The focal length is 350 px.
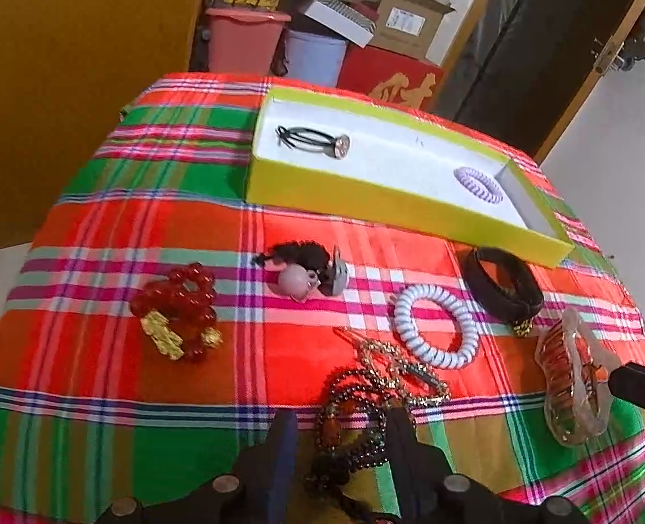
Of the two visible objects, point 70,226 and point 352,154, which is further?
point 352,154

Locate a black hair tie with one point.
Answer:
(311, 141)

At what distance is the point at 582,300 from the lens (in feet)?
0.86

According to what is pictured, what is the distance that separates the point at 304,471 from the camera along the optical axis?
11.7cm

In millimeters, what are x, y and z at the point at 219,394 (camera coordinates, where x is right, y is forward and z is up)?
(-43, 132, -53)

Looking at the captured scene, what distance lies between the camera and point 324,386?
14.7 cm

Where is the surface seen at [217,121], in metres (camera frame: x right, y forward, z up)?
(-0.096, 0.292, 0.132)

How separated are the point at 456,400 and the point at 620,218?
1.93 m

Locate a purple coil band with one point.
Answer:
(478, 181)

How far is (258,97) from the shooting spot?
0.35 metres

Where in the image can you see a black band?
(503, 283)

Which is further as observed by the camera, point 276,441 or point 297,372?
point 297,372

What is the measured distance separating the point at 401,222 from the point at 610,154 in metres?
1.96

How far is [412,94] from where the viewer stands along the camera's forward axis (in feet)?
3.85

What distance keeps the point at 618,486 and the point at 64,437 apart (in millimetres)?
325

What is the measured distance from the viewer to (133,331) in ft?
0.46

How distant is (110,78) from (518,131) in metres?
2.08

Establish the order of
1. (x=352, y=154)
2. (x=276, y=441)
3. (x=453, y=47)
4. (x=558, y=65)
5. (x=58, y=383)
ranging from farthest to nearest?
1. (x=558, y=65)
2. (x=453, y=47)
3. (x=352, y=154)
4. (x=58, y=383)
5. (x=276, y=441)

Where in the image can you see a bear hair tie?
(306, 271)

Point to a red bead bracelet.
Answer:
(176,308)

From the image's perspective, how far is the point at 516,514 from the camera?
2.21 inches

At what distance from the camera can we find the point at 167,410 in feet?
0.40

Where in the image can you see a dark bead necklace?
[360, 423]
